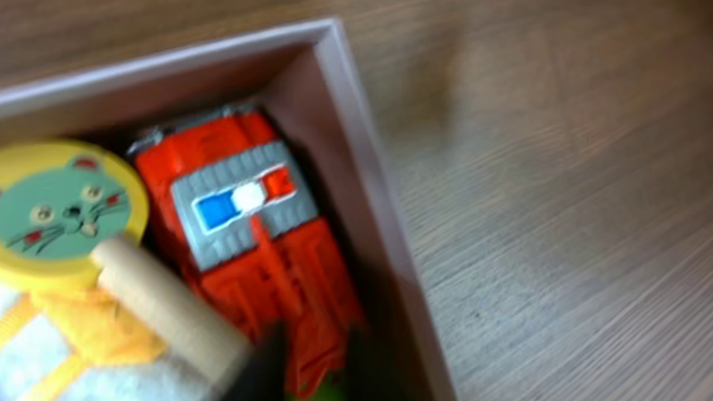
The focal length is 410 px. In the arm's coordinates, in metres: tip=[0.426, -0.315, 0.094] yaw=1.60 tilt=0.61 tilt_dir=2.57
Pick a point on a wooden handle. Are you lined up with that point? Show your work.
Wooden handle: pixel (200, 335)
Going straight down, the gripper lands at: (278, 308)
Gap right in the image ~ -0.023 m
Gap up in the image ~ -0.004 m
Image right, in the arm's axes = (cos(yaw), sin(yaw)) = (cos(1.60), sin(1.60)) = (-0.029, 1.000)
Image up, in the arm's axes = (-sin(yaw), cos(yaw)) = (-1.000, -0.029)
Move = gap right * image right + gap up * image up = -0.023 * (-0.029, 1.000) + (-0.004) * (-1.000, -0.029) = (0.005, -0.023) m
Goal = tip + move = (0.426, -0.315) + (0.005, -0.023) = (0.431, -0.338) m
Length of the move = sqrt(0.005**2 + (-0.023)**2) = 0.024 m
Lined up (within 0.02 m)? 0.024 >= 0.02, so no
